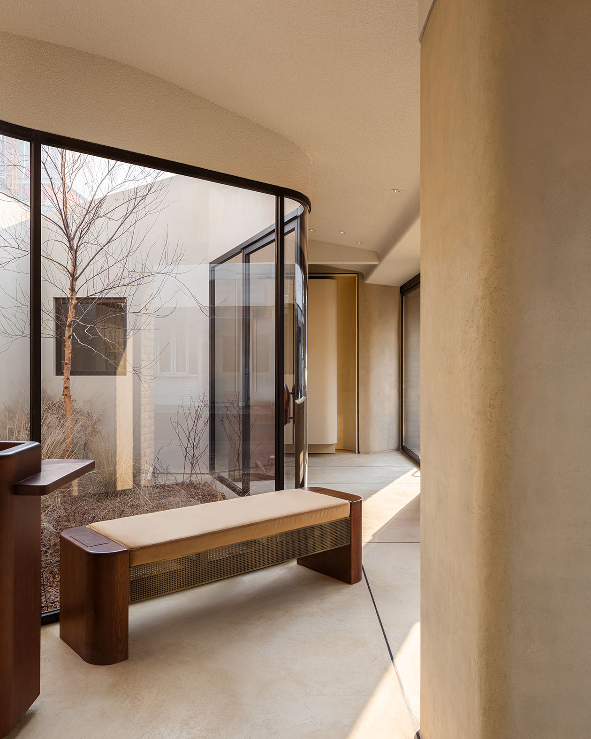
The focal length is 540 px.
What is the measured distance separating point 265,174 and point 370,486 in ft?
11.6

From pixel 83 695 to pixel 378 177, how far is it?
3888mm

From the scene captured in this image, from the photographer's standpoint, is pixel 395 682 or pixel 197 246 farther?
pixel 197 246

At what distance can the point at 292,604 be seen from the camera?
115 inches

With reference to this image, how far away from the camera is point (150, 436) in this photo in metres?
3.13

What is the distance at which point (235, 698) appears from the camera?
2.08 metres

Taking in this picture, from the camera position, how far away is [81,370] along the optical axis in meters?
2.89

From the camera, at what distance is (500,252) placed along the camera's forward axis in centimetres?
125

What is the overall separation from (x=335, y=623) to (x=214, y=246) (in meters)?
2.27

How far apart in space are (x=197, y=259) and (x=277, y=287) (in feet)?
2.25

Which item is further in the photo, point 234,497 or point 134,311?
point 234,497

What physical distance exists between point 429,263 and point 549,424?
0.74 m

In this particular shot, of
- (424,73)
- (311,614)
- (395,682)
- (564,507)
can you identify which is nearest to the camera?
(564,507)

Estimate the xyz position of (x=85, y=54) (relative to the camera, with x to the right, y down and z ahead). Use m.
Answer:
(-1.10, -1.65, 2.81)

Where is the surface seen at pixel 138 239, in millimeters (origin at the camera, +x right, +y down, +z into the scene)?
(-896, -740, 3066)

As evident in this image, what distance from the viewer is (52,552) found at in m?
2.85

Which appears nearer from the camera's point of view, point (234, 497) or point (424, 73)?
point (424, 73)

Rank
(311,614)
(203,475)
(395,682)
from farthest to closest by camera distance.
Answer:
1. (203,475)
2. (311,614)
3. (395,682)

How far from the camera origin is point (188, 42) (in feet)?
8.86

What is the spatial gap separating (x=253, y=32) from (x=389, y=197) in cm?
247

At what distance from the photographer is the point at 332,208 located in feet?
17.3

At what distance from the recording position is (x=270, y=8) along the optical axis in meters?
2.37

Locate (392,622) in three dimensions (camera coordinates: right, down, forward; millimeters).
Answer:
(493, 1285, 2732)
